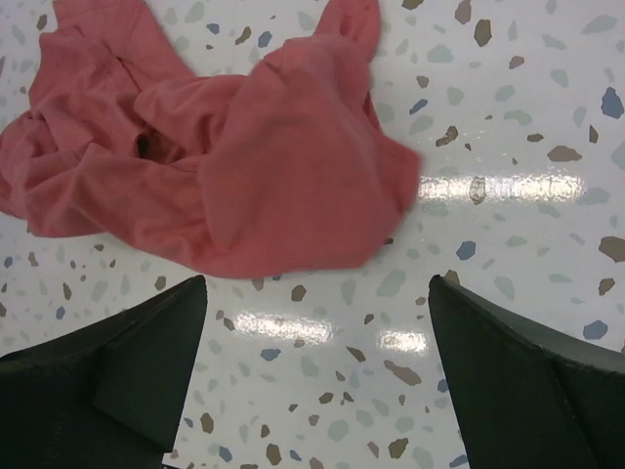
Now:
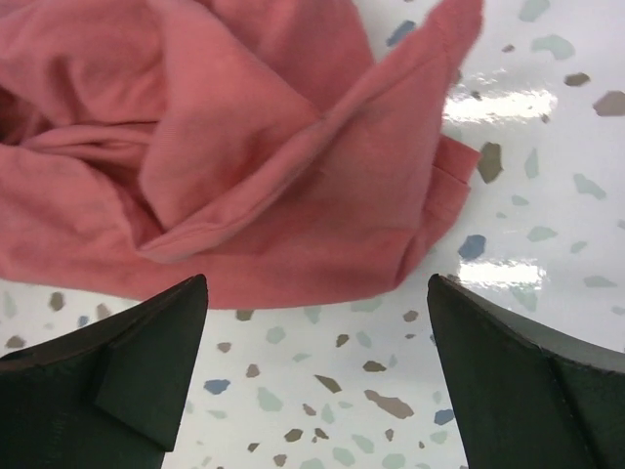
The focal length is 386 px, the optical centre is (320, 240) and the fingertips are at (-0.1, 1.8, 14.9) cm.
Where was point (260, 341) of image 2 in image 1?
[307, 318]
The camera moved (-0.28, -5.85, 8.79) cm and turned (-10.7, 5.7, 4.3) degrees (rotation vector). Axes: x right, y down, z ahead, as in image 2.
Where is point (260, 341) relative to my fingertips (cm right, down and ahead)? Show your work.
In image 1: (307, 318)
Lens distortion: small
Corrected for the turn = (307, 318) rotated by (10.7, -5.7, -4.3) degrees = (272, 247)
Shift in y = 247 - 341 = -94 px
Pixels from centre = 247 - 240 = 7 px
Depth = (focal length · move down - pixels from centre · move ahead) / shift = (386 · (-5.85) - 7 · 8.79) / (-94) = (-2258.1 - 61.53) / (-94) = -2319.63 / (-94) = 24.7 cm
Right of the camera = (x - centre x) · depth / focal length = (260 - 320) · 24.7 / 386 = -3.8 cm
Down from the camera = (y - centre y) · depth / focal length = (341 - 240) · 24.7 / 386 = 6.5 cm
From the fingertips = (right, down, depth) - fingertips = (-3.8, 6.5, 24.7) - (-0.1, 1.8, 14.9) = (-3.7, 4.7, 9.8) cm
Between the fingers? no
